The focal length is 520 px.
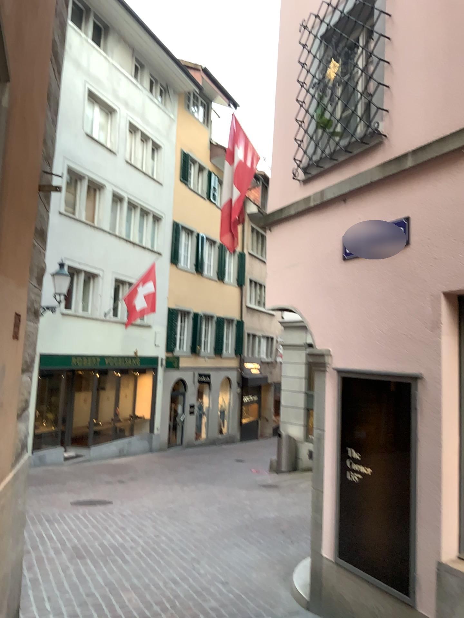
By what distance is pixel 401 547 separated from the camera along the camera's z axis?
3.63m

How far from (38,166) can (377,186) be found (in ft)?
8.75

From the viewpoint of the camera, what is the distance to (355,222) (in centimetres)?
438

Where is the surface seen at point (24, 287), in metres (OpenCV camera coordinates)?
(-1.14, -0.11, 2.83)

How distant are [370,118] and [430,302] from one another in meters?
1.69

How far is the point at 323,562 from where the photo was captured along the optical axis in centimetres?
441

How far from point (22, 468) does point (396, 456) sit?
250cm

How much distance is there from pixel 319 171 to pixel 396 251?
1308 mm

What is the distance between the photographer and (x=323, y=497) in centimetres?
446

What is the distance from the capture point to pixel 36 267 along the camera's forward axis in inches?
112

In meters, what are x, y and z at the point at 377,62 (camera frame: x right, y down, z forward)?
(1.18, -2.01, 4.25)

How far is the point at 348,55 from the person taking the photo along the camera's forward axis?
4.56 m

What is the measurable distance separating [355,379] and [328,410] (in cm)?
47

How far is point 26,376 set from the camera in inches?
120

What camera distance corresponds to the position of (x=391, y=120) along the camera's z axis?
4066 millimetres

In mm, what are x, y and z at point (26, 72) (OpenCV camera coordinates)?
(-958, -1090, 2402)

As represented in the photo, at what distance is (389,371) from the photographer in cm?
385

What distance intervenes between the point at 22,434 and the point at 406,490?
256cm
